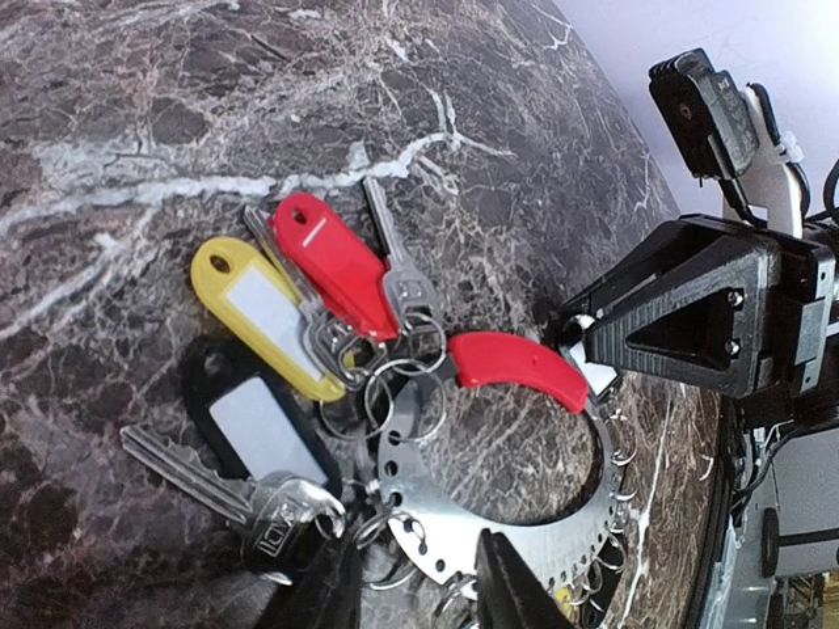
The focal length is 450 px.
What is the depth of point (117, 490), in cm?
7.1
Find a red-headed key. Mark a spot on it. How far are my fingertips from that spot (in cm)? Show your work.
Where the fingertips would meet: pixel (419, 555), depth ≈ 9.2 cm
Red-headed key: pixel (312, 235), depth ≈ 11.4 cm
Forward = object depth - fingertip depth = 11.4 - 9.2 = 2.2 cm
Right of the fingertips ≈ -2.7 cm
Down from the fingertips ≈ -7.5 cm
Straight-line distance = √(forward² + right² + down²) = √(2.2² + (-2.7)² + (-7.5)²) = 8.3 cm
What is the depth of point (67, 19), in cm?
8.1
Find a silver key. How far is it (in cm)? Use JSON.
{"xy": [409, 291], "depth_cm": 13.2}
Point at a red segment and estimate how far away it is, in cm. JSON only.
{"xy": [488, 357], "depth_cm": 14.2}
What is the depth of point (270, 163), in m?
0.117
